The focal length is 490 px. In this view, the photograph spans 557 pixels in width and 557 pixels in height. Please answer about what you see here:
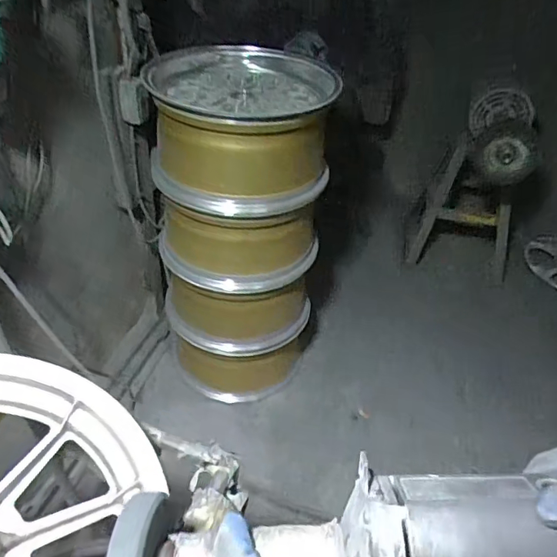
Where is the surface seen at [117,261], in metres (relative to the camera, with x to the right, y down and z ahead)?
(-0.523, -0.056, 1.576)

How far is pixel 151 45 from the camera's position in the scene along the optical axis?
4.143 feet

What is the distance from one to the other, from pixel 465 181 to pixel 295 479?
1.40 metres

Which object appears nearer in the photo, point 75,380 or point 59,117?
point 75,380

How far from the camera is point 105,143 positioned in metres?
1.30

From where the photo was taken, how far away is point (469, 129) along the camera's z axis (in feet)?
5.92

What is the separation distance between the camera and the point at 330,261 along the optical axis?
1865mm

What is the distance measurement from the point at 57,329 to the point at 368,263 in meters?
1.22

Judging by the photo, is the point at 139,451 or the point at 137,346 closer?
the point at 139,451

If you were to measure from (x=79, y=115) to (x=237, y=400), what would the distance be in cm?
100.6

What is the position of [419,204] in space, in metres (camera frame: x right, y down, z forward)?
(0.618, -0.325, 2.128)

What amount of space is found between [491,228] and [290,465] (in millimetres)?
1418

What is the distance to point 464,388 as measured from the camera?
220.0 centimetres

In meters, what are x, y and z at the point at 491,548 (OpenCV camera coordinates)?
(0.152, 0.192, 0.346)

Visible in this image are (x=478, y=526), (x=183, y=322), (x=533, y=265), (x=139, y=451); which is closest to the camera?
(x=478, y=526)

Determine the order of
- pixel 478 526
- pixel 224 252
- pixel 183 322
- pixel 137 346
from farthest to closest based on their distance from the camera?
pixel 137 346 > pixel 183 322 > pixel 224 252 > pixel 478 526

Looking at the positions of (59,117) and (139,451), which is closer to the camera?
(139,451)

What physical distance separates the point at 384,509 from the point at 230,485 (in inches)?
10.47

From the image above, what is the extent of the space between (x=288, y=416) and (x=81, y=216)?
0.94 m

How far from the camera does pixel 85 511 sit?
0.51 m

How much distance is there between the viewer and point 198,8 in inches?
73.37

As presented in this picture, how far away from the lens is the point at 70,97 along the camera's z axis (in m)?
1.14

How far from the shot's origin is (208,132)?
107.6 centimetres
